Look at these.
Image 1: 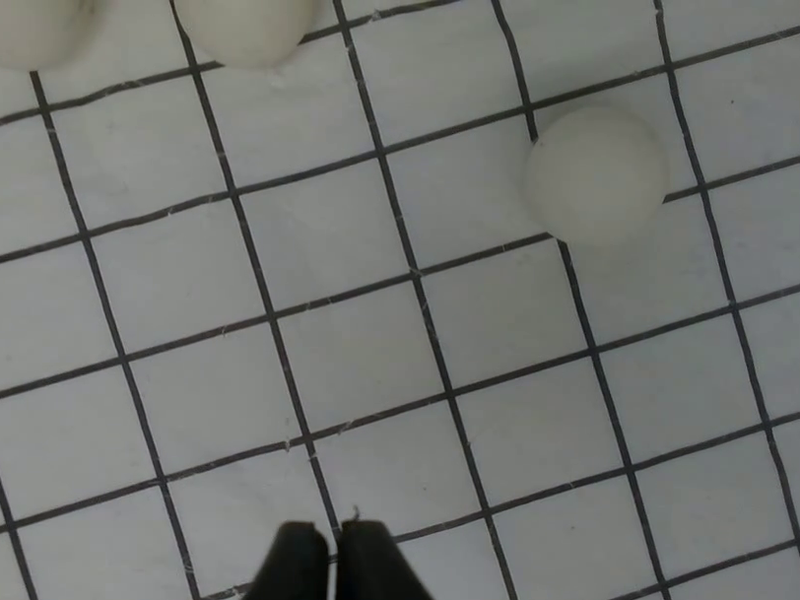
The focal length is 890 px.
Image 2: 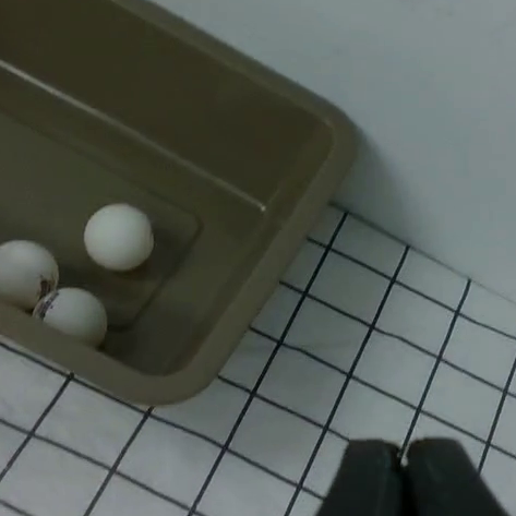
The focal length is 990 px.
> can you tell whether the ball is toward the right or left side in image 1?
right
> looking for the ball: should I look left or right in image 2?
left
